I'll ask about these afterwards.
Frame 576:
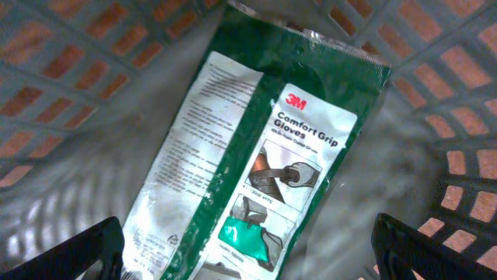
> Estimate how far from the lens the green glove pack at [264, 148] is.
7.9 inches
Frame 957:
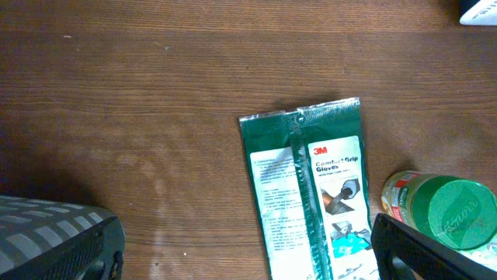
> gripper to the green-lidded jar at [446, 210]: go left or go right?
right
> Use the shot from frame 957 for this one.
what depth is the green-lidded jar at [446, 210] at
8.9 inches
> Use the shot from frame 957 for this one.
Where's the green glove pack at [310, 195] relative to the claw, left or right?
right
